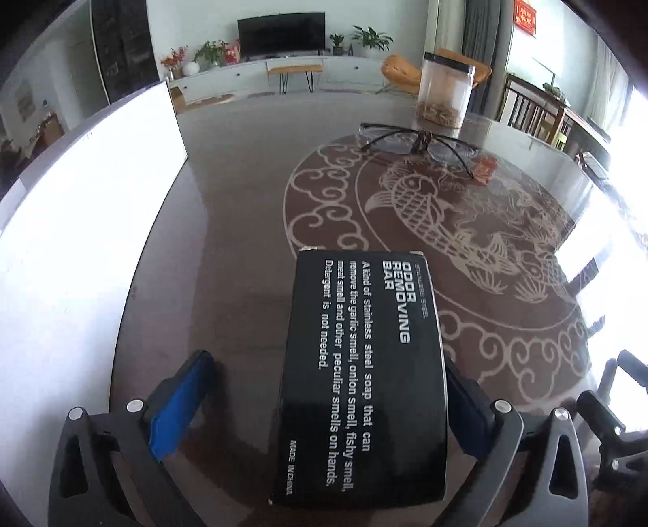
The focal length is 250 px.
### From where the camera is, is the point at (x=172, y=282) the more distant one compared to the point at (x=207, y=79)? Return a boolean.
False

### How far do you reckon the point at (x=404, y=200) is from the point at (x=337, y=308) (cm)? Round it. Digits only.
13

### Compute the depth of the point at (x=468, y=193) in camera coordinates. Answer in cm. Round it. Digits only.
19

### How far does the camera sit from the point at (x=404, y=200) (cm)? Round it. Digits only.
18

